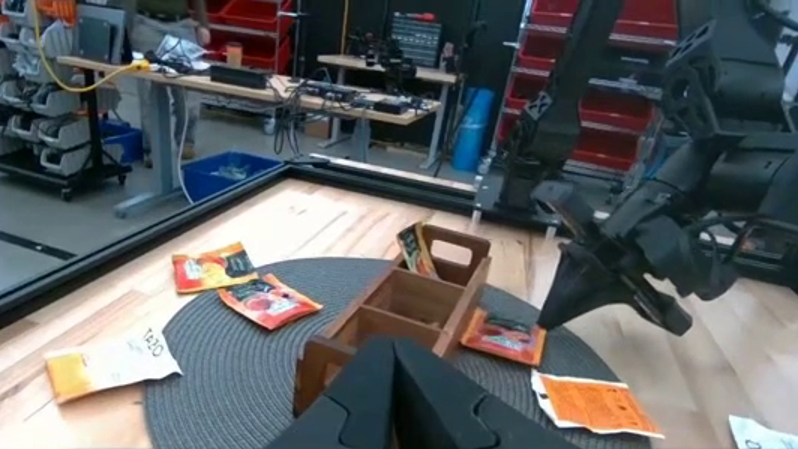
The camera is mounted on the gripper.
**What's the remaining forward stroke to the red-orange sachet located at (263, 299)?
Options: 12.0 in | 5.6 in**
12.0 in

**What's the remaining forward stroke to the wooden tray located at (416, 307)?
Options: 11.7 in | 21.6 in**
11.7 in

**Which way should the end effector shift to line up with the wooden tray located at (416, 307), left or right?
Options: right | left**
right

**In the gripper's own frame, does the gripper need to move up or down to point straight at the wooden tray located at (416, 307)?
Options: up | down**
down

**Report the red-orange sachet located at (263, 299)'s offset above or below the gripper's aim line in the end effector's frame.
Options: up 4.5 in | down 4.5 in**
down 4.5 in

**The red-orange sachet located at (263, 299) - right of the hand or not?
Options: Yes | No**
No

